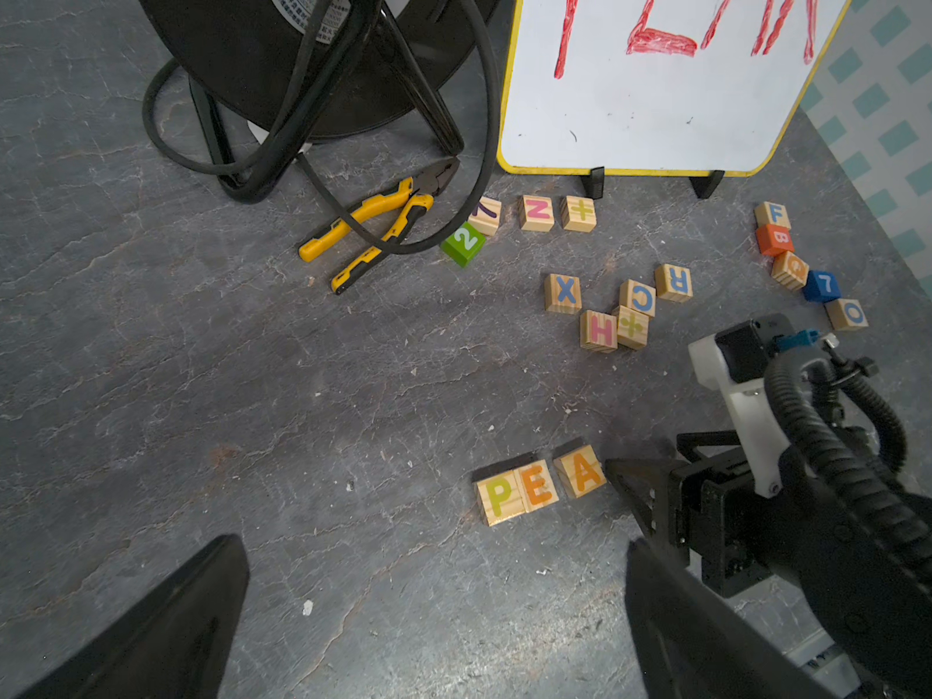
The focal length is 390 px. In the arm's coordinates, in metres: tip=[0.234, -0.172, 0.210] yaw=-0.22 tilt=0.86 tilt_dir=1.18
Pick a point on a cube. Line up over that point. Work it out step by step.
Cube: at (463, 243)
Spot straight below the gripper: (375, 524)
Gap right in the image ≈ 0.066 m
Gap up in the image ≈ 0.215 m
Image right, in the arm's axes = (cos(yaw), sin(yaw)) = (cos(-0.22), sin(-0.22)) = (0.976, -0.218)
Image up, in the arm's axes = (-sin(yaw), cos(yaw)) = (0.218, 0.976)
Move = gap right × image right + gap up × image up = 0.066 × (0.976, -0.218) + 0.215 × (0.218, 0.976) = (0.111, 0.195) m
New position = tip + move = (0.234, -0.172) + (0.111, 0.195) = (0.345, 0.023) m
Length of the move = √(0.111² + 0.195²) = 0.224 m
Lined up to begin with (within 0.02 m)? 0.224 ≥ 0.02, so no
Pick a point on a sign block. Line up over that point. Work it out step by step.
Sign block: at (638, 295)
Spot straight below the gripper: (375, 524)
Gap right in the image ≈ 0.237 m
Gap up in the image ≈ 0.186 m
Image right, in the arm's axes = (cos(yaw), sin(yaw)) = (cos(-0.22), sin(-0.22)) = (0.976, -0.218)
Image up, in the arm's axes = (-sin(yaw), cos(yaw)) = (0.218, 0.976)
Move = gap right × image right + gap up × image up = 0.237 × (0.976, -0.218) + 0.186 × (0.218, 0.976) = (0.272, 0.130) m
New position = tip + move = (0.234, -0.172) + (0.272, 0.130) = (0.506, -0.042) m
Length of the move = √(0.272² + 0.130²) = 0.301 m
Lined up to begin with (within 0.02 m)? 0.301 ≥ 0.02, so no
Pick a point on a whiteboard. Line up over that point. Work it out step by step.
Whiteboard: at (666, 100)
Spot straight below the gripper: (375, 524)
Gap right in the image ≈ 0.254 m
Gap up in the image ≈ 0.353 m
Image right, in the arm's axes = (cos(yaw), sin(yaw)) = (cos(-0.22), sin(-0.22)) = (0.976, -0.218)
Image up, in the arm's axes = (-sin(yaw), cos(yaw)) = (0.218, 0.976)
Move = gap right × image right + gap up × image up = 0.254 × (0.976, -0.218) + 0.353 × (0.218, 0.976) = (0.325, 0.289) m
New position = tip + move = (0.234, -0.172) + (0.325, 0.289) = (0.559, 0.117) m
Length of the move = √(0.325² + 0.289²) = 0.435 m
Lined up to begin with (within 0.02 m)? 0.435 ≥ 0.02, so no
